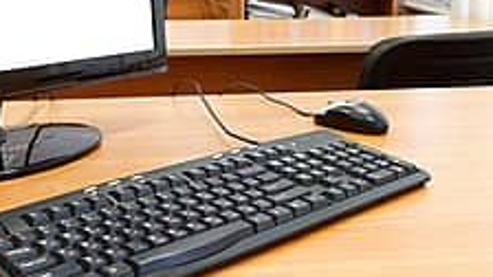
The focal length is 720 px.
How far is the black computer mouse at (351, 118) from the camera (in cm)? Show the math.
Opposite edges: (313, 115), (389, 127)
Actual size ≈ 10.3 cm
Size in pixels = √((389 − 313)² + (127 − 115)²) = 77 px
Depth = focal length × actual size / size in pixels = 720 × 10.3 / 77 = 96.3 cm
